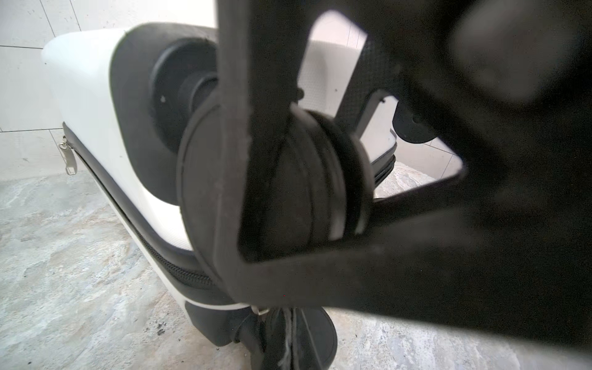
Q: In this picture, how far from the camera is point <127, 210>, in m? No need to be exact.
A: Maybe 0.15 metres.
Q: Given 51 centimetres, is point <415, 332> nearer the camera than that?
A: yes
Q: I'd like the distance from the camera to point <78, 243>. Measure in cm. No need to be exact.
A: Maybe 27 centimetres.
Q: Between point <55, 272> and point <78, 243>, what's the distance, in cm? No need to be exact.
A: About 4 centimetres, straight-line.
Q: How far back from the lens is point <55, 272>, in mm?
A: It's about 238 millimetres away.
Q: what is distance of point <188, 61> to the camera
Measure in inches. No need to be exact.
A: 3 inches.
